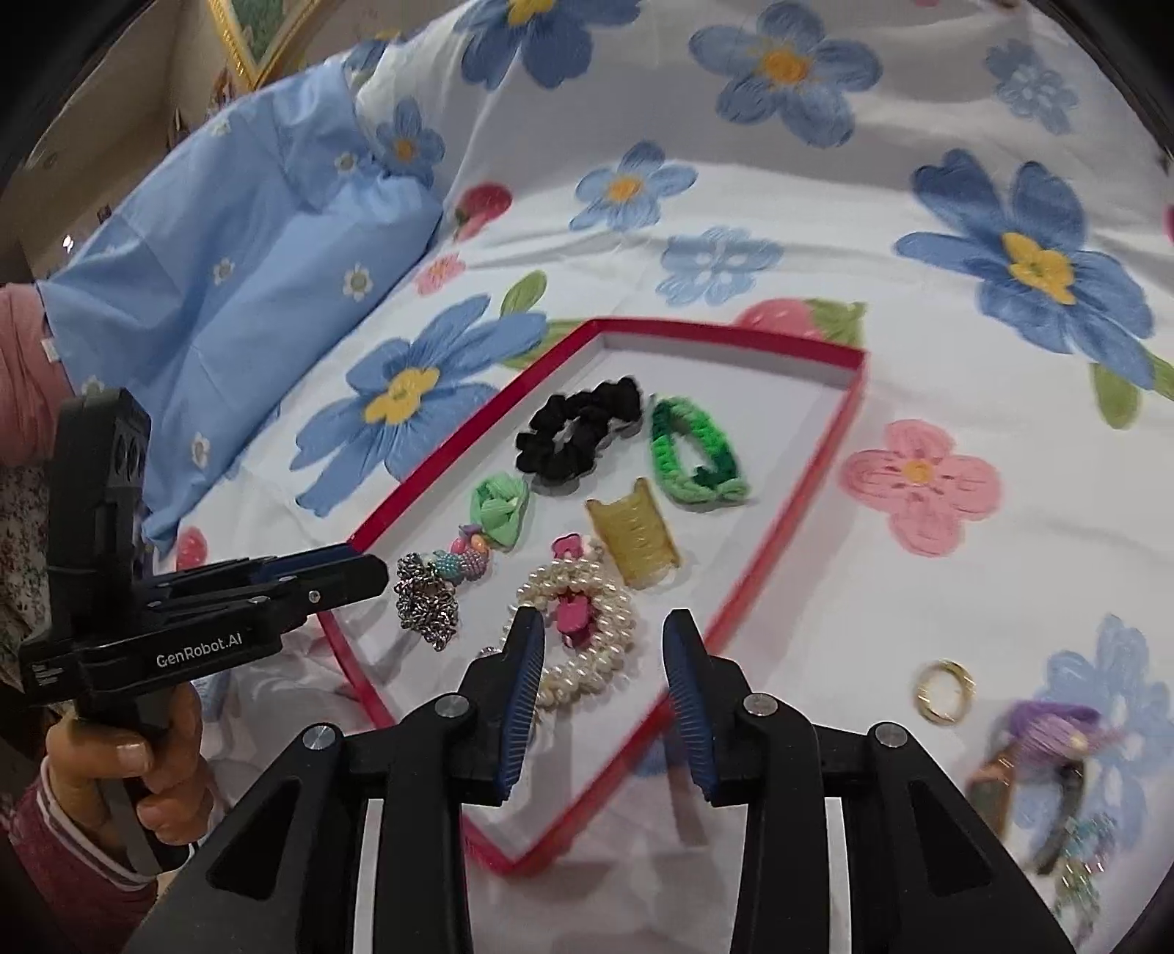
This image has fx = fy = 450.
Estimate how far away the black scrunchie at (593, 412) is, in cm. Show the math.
Actual size: about 8.2 cm
Edges: (531, 472), (626, 376)
Apparent size = sqrt((626 - 531)^2 + (472 - 376)^2) = 135 px
Distance = focal length * actual size / apparent size = 450 * 8.2 / 135 = 27.3 cm
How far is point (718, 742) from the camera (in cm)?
7.1
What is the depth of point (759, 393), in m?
0.249
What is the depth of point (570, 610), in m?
0.179
